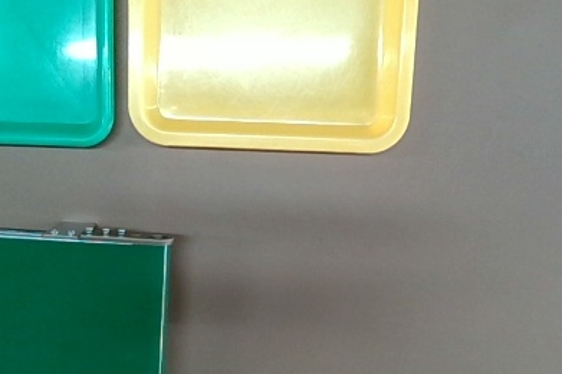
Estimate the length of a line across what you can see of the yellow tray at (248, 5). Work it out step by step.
True size: about 26.4 cm
Endpoints: (130, 5), (417, 5)
Size in pixels = 417 - 130 = 287 px
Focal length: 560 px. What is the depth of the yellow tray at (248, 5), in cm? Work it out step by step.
Depth = focal length * true size / size in pixels = 560 * 26.4 / 287 = 51.5 cm
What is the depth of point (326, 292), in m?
0.575
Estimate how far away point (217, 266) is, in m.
0.568
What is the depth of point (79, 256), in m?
0.495
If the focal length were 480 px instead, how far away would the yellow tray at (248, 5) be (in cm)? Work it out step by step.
Depth = focal length * true size / size in pixels = 480 * 26.4 / 287 = 44.2 cm
